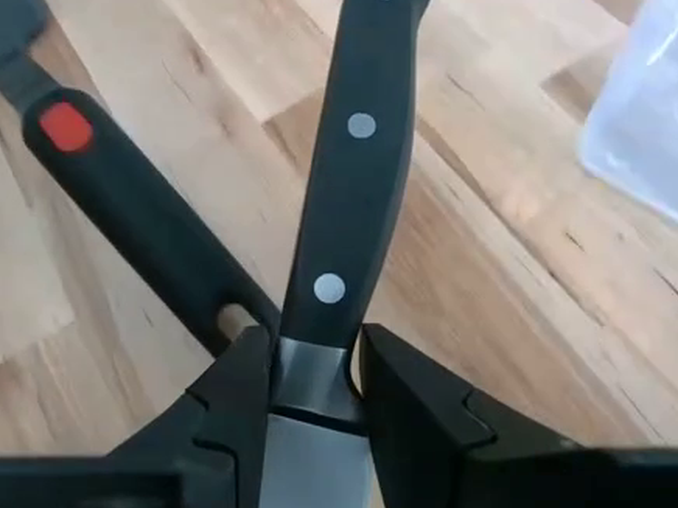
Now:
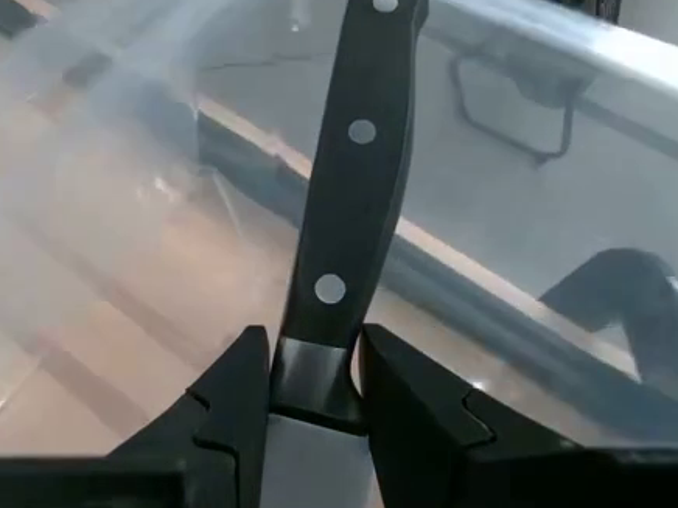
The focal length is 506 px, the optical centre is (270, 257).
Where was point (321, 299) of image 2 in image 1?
moved
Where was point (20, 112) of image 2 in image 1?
out of view
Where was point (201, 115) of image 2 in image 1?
out of view
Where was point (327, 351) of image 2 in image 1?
moved
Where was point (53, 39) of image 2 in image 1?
out of view
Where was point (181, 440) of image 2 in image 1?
on the gripper
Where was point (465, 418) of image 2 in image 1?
on the gripper
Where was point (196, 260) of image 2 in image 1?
out of view
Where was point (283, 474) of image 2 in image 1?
moved
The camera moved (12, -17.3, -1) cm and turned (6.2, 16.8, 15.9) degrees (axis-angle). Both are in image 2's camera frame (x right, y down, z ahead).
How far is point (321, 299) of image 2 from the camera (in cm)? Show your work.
Match in image 1: it moved, so can't triangulate
Depth ≈ 10.6 cm
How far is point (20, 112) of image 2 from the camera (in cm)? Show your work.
Match in image 1: out of view, so can't triangulate
Depth ≈ 32.7 cm
